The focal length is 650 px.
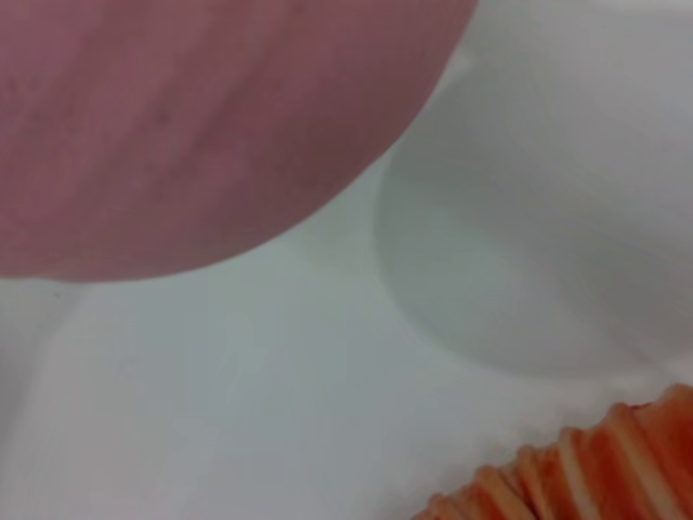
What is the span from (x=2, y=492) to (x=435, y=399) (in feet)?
0.655

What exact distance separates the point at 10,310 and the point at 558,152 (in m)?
0.276

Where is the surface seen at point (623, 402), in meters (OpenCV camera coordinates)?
(0.082, 0.043, 0.201)

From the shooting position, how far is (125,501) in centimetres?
26.0

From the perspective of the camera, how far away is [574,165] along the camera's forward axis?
0.240 metres

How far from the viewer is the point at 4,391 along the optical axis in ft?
1.031

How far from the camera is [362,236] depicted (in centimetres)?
26.5

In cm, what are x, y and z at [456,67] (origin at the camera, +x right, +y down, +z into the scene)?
(4.4, -8.3, 28.1)

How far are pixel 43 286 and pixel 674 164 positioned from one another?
29.1 centimetres

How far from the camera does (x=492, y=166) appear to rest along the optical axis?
25.4 cm

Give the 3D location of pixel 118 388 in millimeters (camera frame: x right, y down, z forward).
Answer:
(-102, 55, 286)

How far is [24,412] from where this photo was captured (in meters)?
0.303

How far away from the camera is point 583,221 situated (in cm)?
23.0

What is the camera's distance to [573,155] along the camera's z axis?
0.242m

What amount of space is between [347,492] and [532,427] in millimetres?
66

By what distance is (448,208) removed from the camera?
0.254m

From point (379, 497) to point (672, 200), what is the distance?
0.139 m

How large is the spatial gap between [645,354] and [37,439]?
9.91 inches
